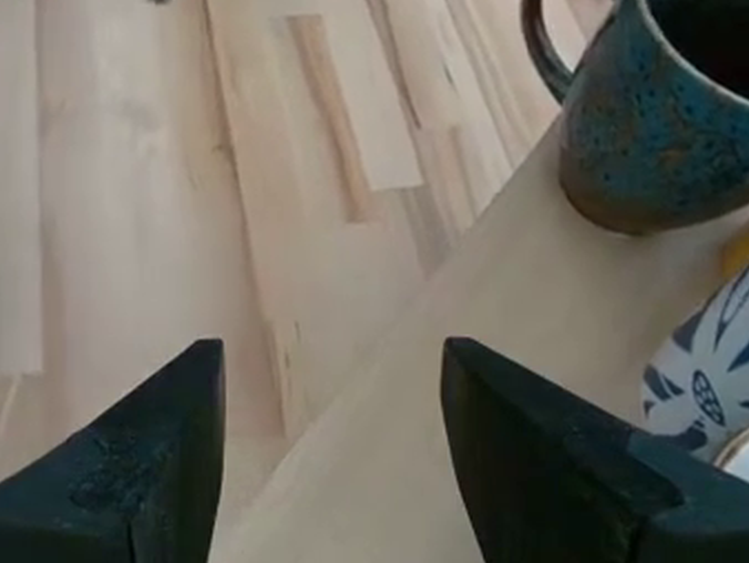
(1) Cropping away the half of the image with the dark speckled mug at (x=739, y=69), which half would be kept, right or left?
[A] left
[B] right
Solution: A
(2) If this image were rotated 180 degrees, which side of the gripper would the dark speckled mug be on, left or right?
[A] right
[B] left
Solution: B
